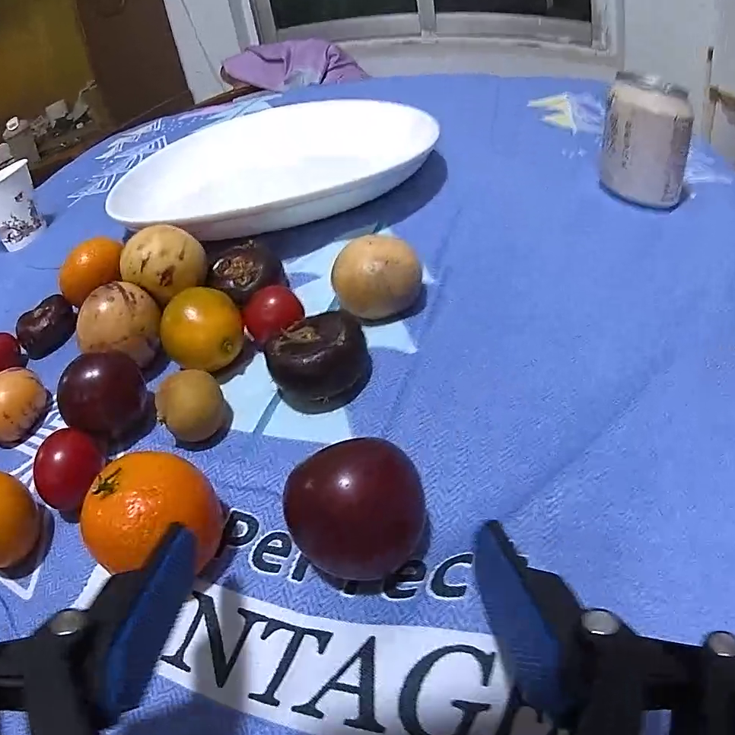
**Question:** How far does the empty white oval dish at [274, 163] sit from the dark red plum at [354, 505]? Report lengths in cm.
**Answer:** 34.4 centimeters.

**Question:** Say how far the mandarin at [148, 513] is from the drink can at [647, 140]. Report lengths in cm.
**Answer:** 33.6 centimeters.

**Question:** closer one? the drink can / the mandarin
**Answer:** The mandarin.

